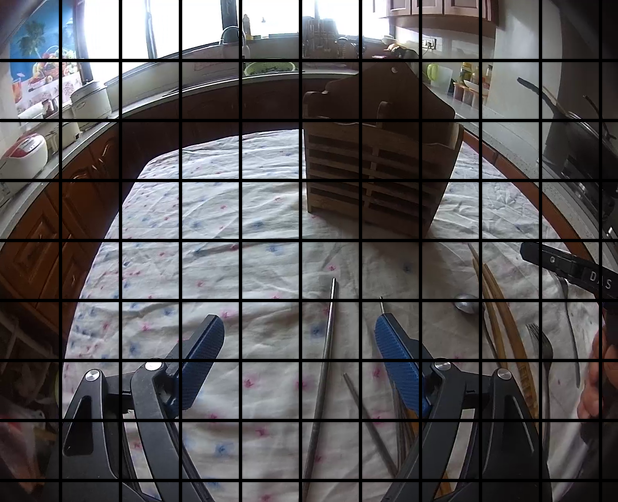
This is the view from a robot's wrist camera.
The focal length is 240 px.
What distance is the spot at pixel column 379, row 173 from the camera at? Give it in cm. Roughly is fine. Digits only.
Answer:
21
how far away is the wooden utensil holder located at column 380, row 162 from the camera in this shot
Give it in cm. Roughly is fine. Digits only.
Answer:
20
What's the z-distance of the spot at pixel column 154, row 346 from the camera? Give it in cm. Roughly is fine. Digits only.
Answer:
17
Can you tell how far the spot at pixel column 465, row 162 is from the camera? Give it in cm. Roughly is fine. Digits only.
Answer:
39
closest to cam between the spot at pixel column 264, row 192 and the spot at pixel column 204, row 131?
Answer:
spot at pixel column 264, row 192
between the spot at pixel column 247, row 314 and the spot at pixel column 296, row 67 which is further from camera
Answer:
spot at pixel column 296, row 67
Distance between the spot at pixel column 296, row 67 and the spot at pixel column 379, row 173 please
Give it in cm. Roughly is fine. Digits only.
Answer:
155
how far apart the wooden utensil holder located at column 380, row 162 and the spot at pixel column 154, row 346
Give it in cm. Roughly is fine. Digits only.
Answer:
26
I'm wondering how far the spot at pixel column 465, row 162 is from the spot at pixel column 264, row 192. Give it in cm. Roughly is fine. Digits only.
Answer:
42
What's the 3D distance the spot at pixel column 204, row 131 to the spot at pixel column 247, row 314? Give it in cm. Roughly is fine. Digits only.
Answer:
128
